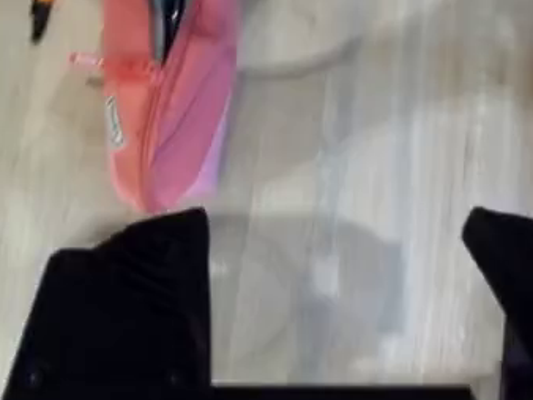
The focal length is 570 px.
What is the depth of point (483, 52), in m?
0.450
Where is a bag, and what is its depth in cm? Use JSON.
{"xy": [160, 120], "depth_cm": 35.1}
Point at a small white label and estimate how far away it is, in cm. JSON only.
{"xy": [114, 133], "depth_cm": 38.0}
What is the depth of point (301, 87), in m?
0.447
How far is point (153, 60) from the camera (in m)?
0.357
